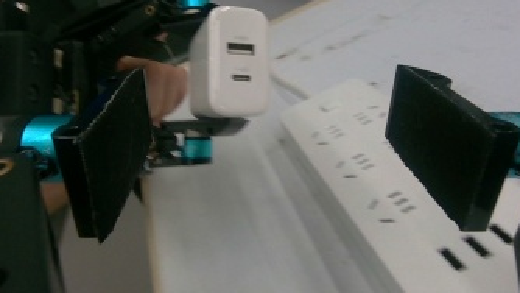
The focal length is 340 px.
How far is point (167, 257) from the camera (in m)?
0.263
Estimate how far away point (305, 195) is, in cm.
26.6
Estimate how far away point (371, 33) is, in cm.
45.9
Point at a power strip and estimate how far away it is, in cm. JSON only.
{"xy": [425, 257], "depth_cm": 16.8}
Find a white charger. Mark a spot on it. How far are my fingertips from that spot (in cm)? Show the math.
Where the fingertips would meet: pixel (269, 125), depth ~ 11.2 cm
White charger: pixel (229, 66), depth ~ 14.0 cm
Forward = object depth - fingertip depth = 14.0 - 11.2 = 2.8 cm
Right of the fingertips ~ -1.4 cm
Down from the fingertips ~ -2.3 cm
Straight-line distance = sqrt(forward**2 + right**2 + down**2) = sqrt(2.8**2 + (-1.4)**2 + (-2.3)**2) = 3.9 cm
